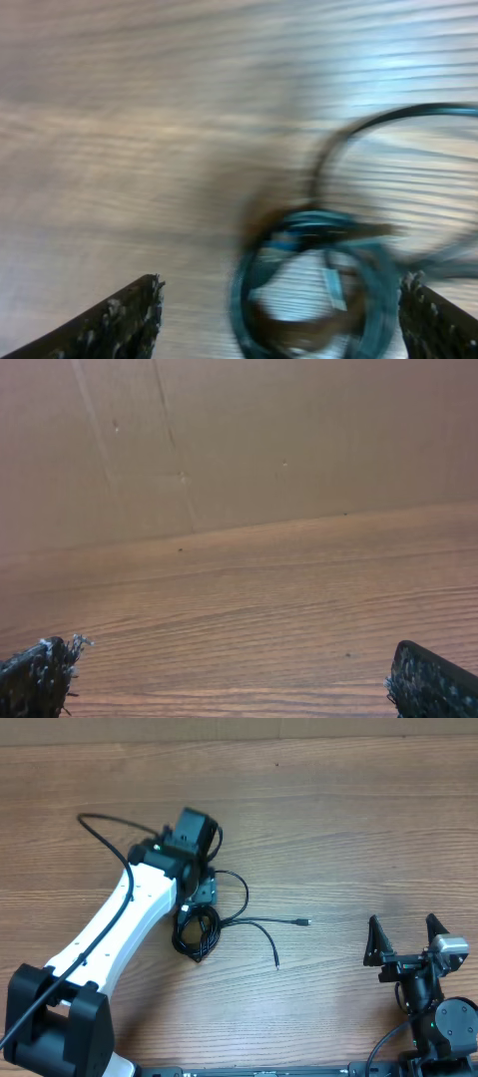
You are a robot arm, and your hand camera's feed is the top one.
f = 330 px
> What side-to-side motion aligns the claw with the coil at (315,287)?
right 2.0 cm
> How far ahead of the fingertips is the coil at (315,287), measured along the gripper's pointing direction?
approximately 8.2 cm
